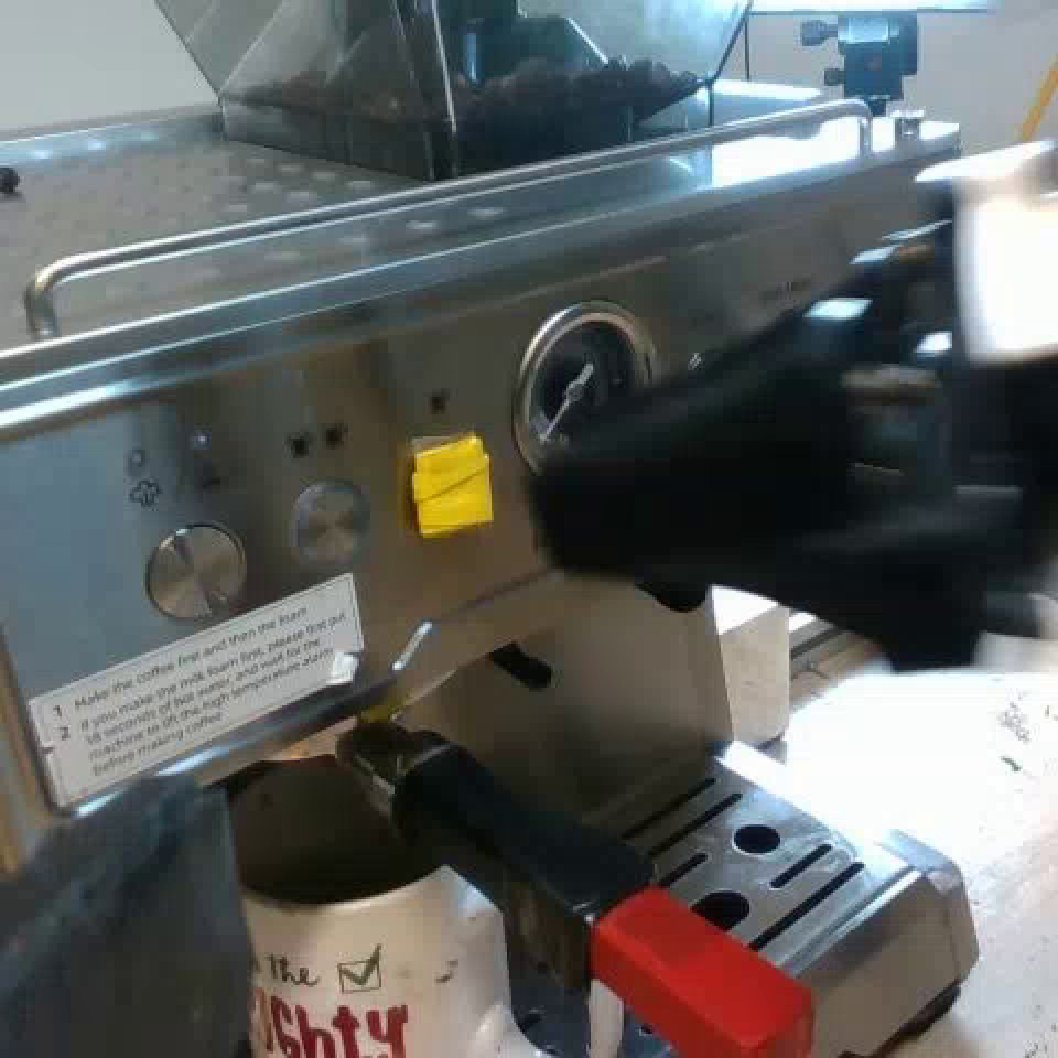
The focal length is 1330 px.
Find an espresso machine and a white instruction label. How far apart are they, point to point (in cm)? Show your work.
Espresso machine: at (261, 417), depth ≈ 26.6 cm
White instruction label: at (195, 688), depth ≈ 27.2 cm
Offset in the image plane ≈ 5.6 cm
Depth offset = 27.2 − 26.6 = 0.6 cm
Distance = √(offset in the image plane² + depth offset²) = √(5.6² + 0.6²) = 5.6 cm
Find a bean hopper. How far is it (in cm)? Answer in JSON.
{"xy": [459, 65], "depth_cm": 35.3}
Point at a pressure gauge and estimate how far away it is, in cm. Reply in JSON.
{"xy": [578, 375], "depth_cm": 32.4}
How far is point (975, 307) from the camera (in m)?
0.222
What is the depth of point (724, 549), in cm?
23.7
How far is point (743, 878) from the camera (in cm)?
50.4
